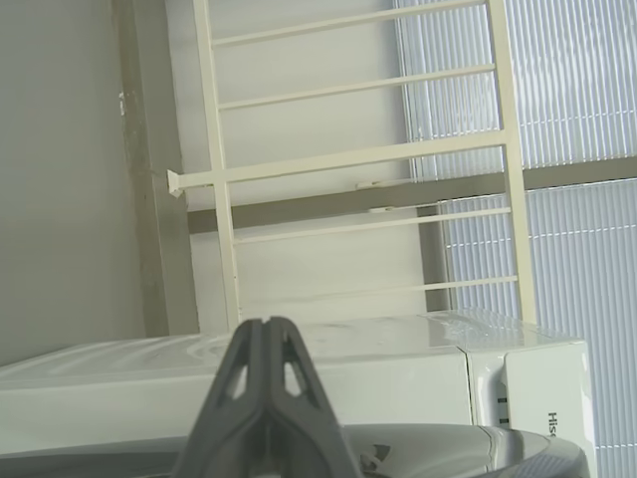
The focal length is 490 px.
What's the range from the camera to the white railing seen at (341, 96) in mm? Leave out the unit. 1206
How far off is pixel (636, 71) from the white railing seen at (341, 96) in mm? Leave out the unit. 703
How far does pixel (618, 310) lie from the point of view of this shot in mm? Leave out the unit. 1227
